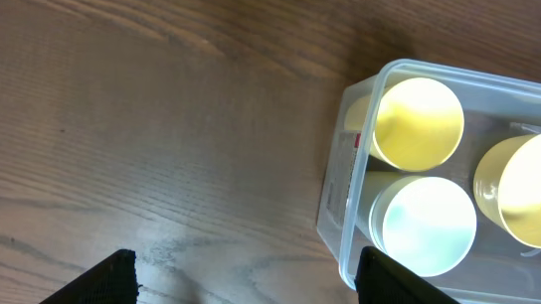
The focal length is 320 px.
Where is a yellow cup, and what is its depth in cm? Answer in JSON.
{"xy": [514, 176], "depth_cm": 32.8}
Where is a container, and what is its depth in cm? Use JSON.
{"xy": [501, 279], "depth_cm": 37.7}
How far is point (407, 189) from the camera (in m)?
0.24
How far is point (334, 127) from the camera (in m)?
0.34
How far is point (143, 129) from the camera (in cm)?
32.4
